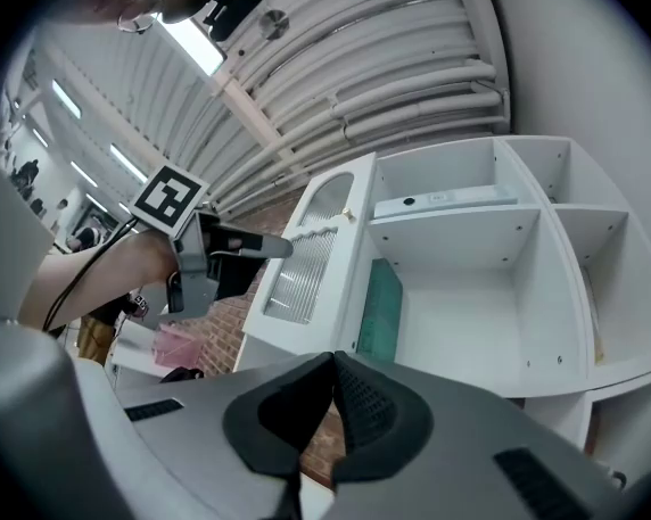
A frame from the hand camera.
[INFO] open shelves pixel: (450, 304)
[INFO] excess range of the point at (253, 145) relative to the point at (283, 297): 130.5cm
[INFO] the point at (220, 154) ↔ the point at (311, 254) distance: 249.0cm
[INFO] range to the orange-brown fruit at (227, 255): no orange-brown fruit visible
